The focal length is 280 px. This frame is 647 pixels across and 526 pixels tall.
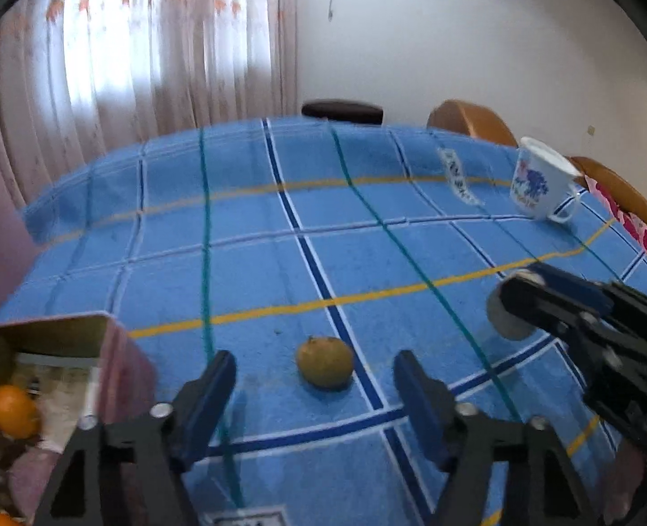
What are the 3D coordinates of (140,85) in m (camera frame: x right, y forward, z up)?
(-0.730, 0.759, 0.750)

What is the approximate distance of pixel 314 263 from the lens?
0.199 meters

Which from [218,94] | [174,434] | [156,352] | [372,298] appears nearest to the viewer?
[174,434]

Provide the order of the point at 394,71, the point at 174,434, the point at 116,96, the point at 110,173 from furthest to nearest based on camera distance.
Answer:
the point at 394,71 → the point at 116,96 → the point at 110,173 → the point at 174,434

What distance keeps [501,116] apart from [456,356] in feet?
8.405

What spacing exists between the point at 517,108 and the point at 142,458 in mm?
2765

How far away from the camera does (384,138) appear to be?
1.008ft

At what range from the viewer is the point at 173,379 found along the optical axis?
0.406 ft

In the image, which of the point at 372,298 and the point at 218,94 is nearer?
the point at 372,298

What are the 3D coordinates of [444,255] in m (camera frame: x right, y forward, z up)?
(0.103, 0.217, 0.008)

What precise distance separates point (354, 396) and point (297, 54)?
253.4 centimetres

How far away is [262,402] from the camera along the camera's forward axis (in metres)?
0.120

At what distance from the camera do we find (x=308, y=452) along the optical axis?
4.06 inches

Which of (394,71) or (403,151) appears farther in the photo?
(394,71)

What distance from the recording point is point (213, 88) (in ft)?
3.890

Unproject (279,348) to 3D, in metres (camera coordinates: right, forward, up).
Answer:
(-0.024, 0.145, -0.047)

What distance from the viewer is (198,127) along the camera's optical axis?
116.5 cm

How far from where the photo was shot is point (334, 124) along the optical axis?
1.006ft

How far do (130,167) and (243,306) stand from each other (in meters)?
0.242

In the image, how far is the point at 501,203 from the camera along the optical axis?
315 millimetres

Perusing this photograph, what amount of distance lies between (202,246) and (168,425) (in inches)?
6.70

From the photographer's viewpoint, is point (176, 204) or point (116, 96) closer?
point (176, 204)

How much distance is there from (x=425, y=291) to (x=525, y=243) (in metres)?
0.171
